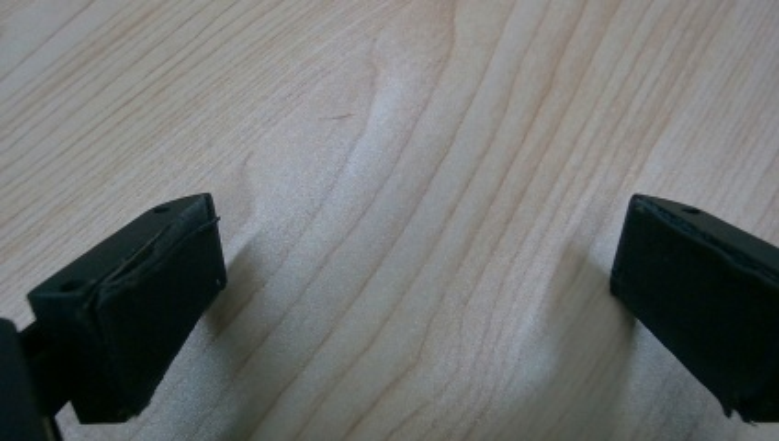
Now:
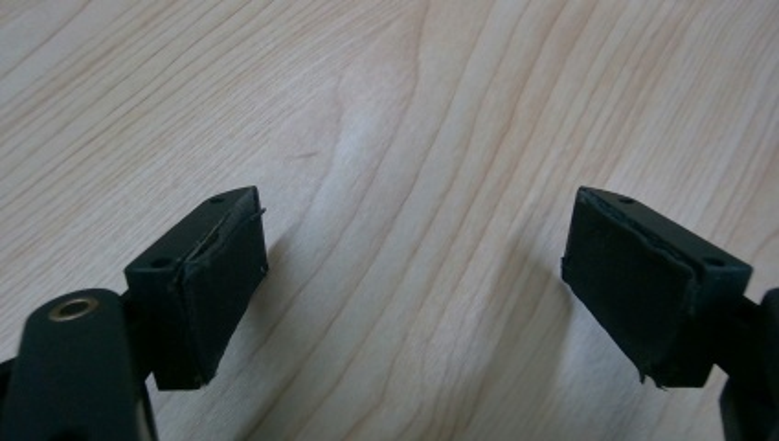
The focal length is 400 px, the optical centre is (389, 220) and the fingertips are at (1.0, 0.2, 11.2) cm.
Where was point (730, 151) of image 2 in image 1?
out of view
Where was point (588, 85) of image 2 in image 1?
[634, 46]
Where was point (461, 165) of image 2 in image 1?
[499, 127]
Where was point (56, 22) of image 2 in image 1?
out of view
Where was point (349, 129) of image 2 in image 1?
[384, 91]
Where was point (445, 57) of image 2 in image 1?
[482, 20]
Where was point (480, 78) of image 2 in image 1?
[519, 39]
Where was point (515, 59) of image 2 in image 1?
[555, 21]
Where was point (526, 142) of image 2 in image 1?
[567, 104]
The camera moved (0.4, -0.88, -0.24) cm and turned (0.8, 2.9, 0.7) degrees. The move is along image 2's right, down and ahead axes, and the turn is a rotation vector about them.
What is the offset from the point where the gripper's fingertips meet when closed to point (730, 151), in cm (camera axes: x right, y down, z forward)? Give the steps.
Same point in image 1: out of view, so can't triangulate
Estimated depth ≈ 12.2 cm
Right of the camera = (x - centre x) * depth / focal length = (730 - 389) * 12.2 / 400 = 10.4 cm
Down from the camera = (y - centre y) * depth / focal length = (151 - 220) * 12.2 / 400 = -2.1 cm
From the fingertips = (right, down, depth) - fingertips = (10.4, -2.1, 12.2) - (1.0, 0.2, 11.2) = (9.4, -2.3, 1.0) cm
Is that point where the fingertips would close? no
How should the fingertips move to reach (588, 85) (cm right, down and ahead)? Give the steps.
Same point in image 1: (634, 46)
Lens distortion: small
Without the rotation = (634, 46) rotated by (-0.8, -2.9, -0.7) degrees = (604, 55)
Parallax in y = 55 - 85 = -30 px
Pixels from centre = 55 - 220 = -165 px
Depth = (focal length * move down - pixels from centre * move ahead) / parallax = (400 * (-0.88) - (-165) * (-0.24)) / (-30) = (-352 - 39.6) / (-30) = -391.6 / (-30) = 13.1 cm
Right of the camera = (x - centre x) * depth / focal length = (588 - 389) * 13.1 / 400 = 6.5 cm
Down from the camera = (y - centre y) * depth / focal length = (85 - 220) * 13.1 / 400 = -4.4 cm
From the fingertips = (right, down, depth) - fingertips = (6.5, -4.4, 13.1) - (1.0, 0.2, 11.2) = (5.5, -4.6, 1.9) cm
Is that point where the fingertips would close? no
